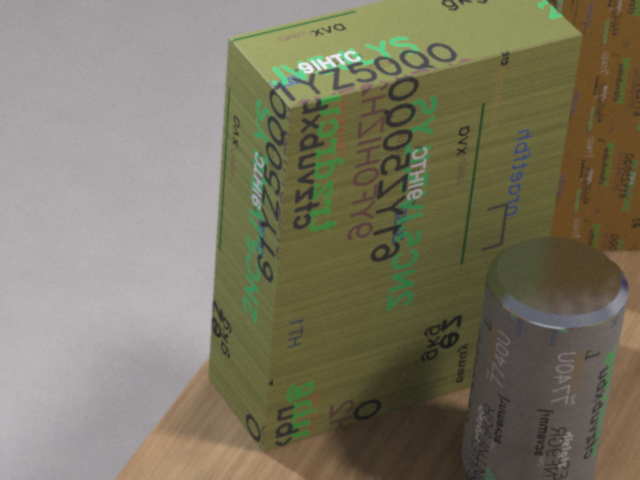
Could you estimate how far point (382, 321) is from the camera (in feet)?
4.015

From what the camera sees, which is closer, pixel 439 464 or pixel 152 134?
pixel 439 464

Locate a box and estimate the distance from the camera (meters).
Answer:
(377, 201), 1.173 meters

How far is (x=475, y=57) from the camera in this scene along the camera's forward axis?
3.777 feet

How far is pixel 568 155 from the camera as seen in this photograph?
1.341 m

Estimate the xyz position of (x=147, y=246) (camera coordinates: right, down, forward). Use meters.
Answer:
(-0.173, 0.007, 2.529)

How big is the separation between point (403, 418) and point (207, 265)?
125.8 cm

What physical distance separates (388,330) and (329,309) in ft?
0.141

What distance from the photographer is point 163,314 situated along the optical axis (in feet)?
8.029

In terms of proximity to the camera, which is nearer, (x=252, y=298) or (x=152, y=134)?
(x=252, y=298)

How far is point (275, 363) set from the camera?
47.39 inches

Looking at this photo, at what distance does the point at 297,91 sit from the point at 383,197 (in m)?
0.081

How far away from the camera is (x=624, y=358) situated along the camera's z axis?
131.4 cm

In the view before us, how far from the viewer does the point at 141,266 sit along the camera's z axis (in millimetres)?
2503

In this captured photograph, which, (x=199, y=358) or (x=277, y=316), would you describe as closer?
(x=277, y=316)

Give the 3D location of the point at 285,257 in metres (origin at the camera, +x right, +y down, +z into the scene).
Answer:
(-0.016, 0.008, 1.164)

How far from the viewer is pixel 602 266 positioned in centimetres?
117.6

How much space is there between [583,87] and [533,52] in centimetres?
15.4
